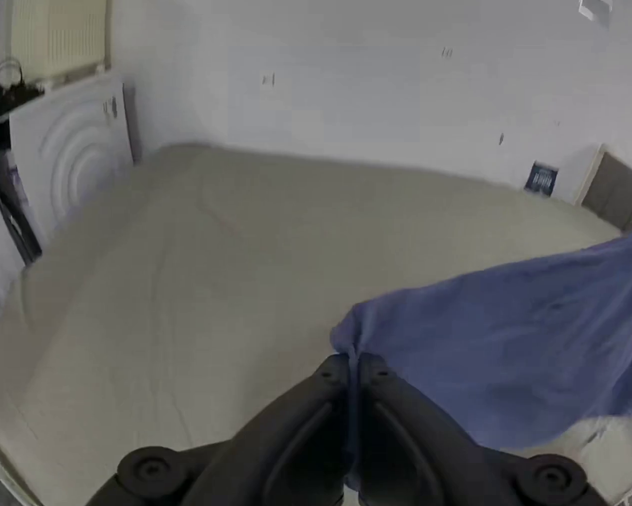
Which of the two, the point at (215, 317) or the point at (228, 159), is further from the camera? Answer in a sentence.
The point at (228, 159) is farther.
Which of the two, the point at (349, 142) or the point at (423, 199), is further from the camera? Answer in a sentence.
The point at (349, 142) is farther.
Which of the two, the point at (337, 105) or the point at (269, 208), is further from the camera? Answer in a sentence.
The point at (337, 105) is farther.
At what distance from the camera does the point at (545, 120) appear? Tell me briefly.
Roughly 0.861 m from the viewpoint.
Kindly provide the distance between the point at (215, 317) and the point at (349, 142). Answer in a sentence.
I get 0.864 m.
